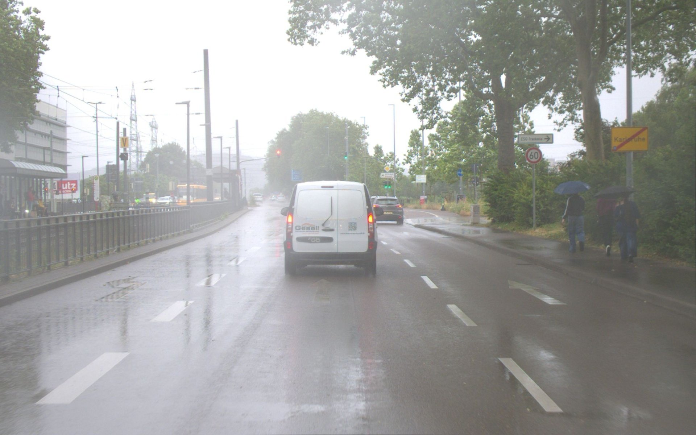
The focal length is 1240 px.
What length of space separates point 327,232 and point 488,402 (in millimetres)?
14566

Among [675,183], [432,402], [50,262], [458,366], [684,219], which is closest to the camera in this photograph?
[432,402]

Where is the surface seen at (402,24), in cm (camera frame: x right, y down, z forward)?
(223, -733, 4863)

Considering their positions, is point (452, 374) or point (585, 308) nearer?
point (452, 374)

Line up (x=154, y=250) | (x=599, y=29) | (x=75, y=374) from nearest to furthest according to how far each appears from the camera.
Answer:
(x=75, y=374) → (x=154, y=250) → (x=599, y=29)

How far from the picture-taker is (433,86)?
58.5 m

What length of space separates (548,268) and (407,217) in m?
38.1

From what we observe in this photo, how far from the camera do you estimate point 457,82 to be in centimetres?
6223

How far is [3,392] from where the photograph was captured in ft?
26.5

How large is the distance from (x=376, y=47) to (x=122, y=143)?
36.0ft

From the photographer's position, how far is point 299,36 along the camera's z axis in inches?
2089

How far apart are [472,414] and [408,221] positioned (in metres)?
55.8

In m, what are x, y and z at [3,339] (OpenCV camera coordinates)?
(-3.05, 1.12, 11.09)

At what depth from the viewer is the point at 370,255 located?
73.2 ft

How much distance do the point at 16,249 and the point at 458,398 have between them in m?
12.7

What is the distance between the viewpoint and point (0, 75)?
74.7 metres

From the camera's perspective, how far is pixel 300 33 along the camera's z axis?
174 ft

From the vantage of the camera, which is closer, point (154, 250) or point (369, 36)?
point (154, 250)

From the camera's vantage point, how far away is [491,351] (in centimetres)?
1080

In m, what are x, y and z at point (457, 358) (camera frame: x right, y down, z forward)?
(0.94, 1.21, 10.36)

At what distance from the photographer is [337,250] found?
22.3 meters

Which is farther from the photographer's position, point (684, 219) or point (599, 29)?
point (599, 29)

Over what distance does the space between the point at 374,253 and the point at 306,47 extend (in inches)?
1247
